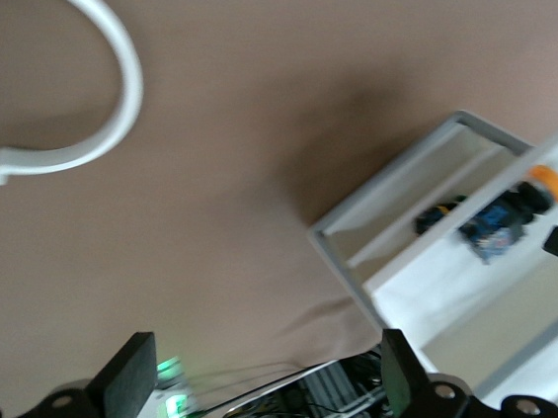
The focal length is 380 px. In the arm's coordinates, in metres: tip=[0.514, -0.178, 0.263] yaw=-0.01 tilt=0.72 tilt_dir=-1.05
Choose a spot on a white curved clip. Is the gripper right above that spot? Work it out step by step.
White curved clip: at (6, 160)
Spot straight below the gripper: (162, 94)
Error right in the image ~ -0.137 m
Error up in the image ~ -0.023 m
Image right, in the arm's axes = (cos(yaw), sin(yaw)) = (cos(-0.01), sin(-0.01)) = (1.000, -0.010)
Image up, in the arm's axes = (-sin(yaw), cos(yaw)) = (0.010, 1.000)
Move = error right * image right + error up * image up = -0.137 * (1.000, -0.010) + (-0.023) * (0.010, 1.000) = (-0.137, -0.022) m
Target = tip + move = (0.514, -0.178) + (-0.137, -0.022) = (0.377, -0.200) m
Distance to move = sqrt((-0.137)**2 + (-0.022)**2) = 0.139 m
Lined up (within 0.02 m)? 0.139 >= 0.02, so no
